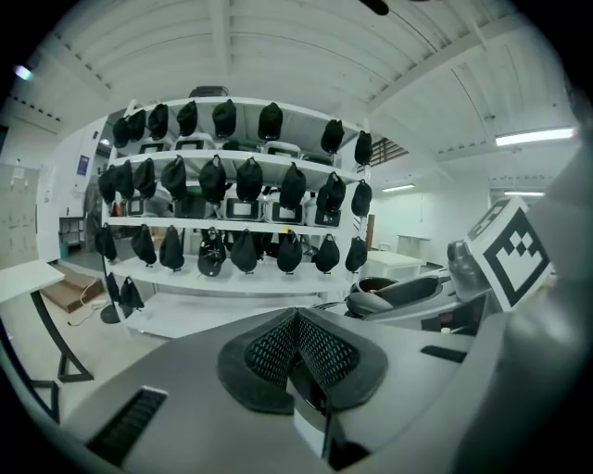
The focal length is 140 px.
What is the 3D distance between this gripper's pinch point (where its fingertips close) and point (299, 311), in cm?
1.2

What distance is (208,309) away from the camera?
3.718 feet

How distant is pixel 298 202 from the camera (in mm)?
831

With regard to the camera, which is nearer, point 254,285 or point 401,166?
point 254,285

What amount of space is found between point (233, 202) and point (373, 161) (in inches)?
178.10

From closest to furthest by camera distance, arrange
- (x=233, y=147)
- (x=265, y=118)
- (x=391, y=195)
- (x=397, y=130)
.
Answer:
1. (x=265, y=118)
2. (x=233, y=147)
3. (x=397, y=130)
4. (x=391, y=195)

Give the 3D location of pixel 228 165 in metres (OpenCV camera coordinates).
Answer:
(-0.448, -0.499, 0.830)

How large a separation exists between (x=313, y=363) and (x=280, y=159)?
0.913 m

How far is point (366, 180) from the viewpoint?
3.108ft

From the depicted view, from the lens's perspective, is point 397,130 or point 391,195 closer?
point 397,130

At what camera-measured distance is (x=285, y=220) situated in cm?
103.7

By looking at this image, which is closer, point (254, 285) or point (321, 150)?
point (254, 285)

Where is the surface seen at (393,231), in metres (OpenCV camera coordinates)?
(3.239, -0.238, 4.076)

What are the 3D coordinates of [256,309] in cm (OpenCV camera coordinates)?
(-38.2, 69.8, 127.5)

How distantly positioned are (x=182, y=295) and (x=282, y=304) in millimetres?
1117

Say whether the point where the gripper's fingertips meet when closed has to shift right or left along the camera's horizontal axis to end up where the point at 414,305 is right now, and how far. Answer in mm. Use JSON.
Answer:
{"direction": "right", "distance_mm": 103}

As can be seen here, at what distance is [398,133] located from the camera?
167.7 centimetres

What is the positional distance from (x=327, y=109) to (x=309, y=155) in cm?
107.2

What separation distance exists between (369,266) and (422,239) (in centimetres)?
310.6

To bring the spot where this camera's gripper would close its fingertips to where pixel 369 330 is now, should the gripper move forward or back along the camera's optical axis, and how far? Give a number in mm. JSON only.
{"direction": "back", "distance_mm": 44}

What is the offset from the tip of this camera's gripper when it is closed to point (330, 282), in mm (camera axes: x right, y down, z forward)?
(269, 291, 948)

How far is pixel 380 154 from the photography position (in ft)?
11.380

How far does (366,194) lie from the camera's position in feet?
2.869

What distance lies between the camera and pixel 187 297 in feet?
4.028

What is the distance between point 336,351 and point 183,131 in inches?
45.61

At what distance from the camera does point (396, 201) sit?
13.116 feet

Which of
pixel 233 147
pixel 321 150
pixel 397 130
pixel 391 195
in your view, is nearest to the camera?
pixel 233 147
